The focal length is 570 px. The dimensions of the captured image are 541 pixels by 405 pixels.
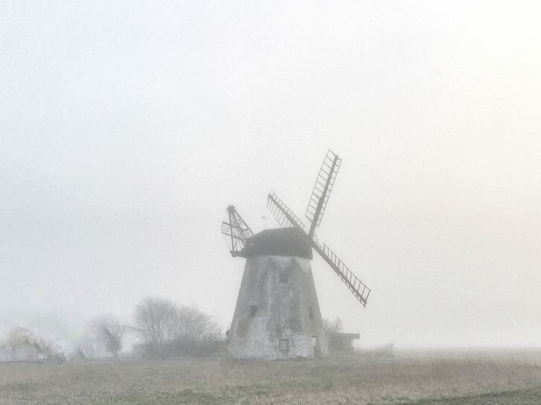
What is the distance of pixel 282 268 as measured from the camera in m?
36.9

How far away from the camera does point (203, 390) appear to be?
2008cm

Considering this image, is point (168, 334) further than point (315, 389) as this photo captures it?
Yes

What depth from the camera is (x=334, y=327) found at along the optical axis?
68.4 meters

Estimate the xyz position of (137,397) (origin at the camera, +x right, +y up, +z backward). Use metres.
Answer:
(-4.28, -6.34, -18.77)

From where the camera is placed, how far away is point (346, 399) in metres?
16.7

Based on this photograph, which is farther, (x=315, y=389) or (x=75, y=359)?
(x=75, y=359)

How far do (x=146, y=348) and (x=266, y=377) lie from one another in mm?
28305

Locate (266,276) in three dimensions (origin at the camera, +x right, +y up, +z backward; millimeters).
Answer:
(-217, -4818, -36816)

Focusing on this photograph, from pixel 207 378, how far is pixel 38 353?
27.7 metres

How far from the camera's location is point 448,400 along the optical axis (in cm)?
1664

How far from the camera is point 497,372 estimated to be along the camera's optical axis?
76.7 feet

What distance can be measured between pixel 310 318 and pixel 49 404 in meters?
21.4

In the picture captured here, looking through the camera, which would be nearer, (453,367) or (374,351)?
(453,367)

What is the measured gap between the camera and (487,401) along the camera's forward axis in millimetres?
16287

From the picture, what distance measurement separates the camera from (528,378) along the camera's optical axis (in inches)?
845

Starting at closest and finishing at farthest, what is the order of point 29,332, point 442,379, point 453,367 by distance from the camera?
point 442,379
point 453,367
point 29,332

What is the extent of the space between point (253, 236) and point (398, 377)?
1784 cm

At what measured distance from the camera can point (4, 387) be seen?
2299cm

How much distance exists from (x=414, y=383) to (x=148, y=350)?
3378cm

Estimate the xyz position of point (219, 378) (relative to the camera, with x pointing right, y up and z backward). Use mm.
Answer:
(-2116, -7368, -24054)

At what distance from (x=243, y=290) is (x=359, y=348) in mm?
31027

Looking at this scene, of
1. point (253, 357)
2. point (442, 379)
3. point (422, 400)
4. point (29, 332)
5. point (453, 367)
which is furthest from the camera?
point (29, 332)
